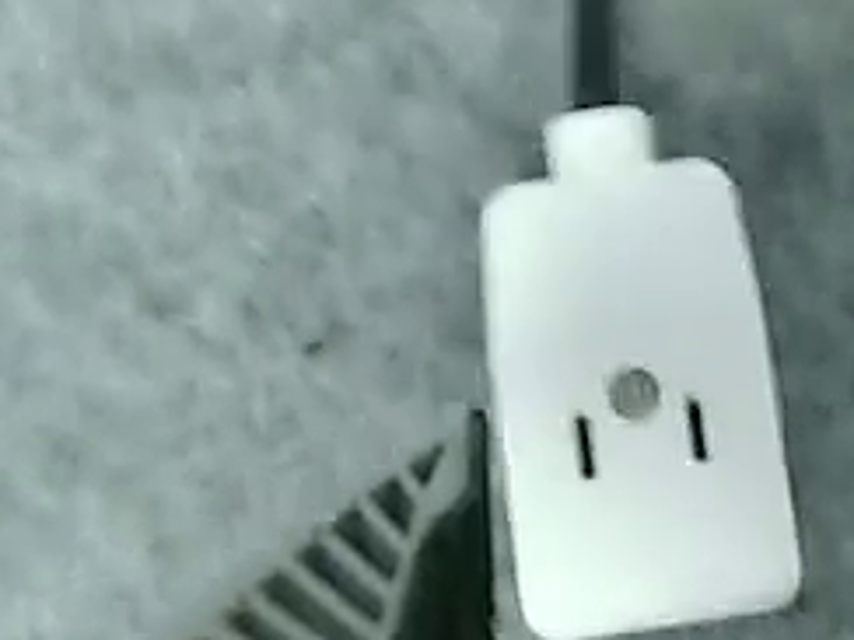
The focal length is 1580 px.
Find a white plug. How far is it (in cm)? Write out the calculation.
Location: (628, 358)
Opposite edges: (591, 109), (667, 628)
Size in the image = sqrt((667 - 591)^2 + (628 - 109)^2) = 525 px
True size: about 5.7 cm
Distance from the camera = focal length * true size / size in the image = 1580 * 5.7 / 525 = 17.2 cm
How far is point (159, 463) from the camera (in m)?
0.189
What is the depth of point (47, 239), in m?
0.193
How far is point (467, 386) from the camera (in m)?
0.190
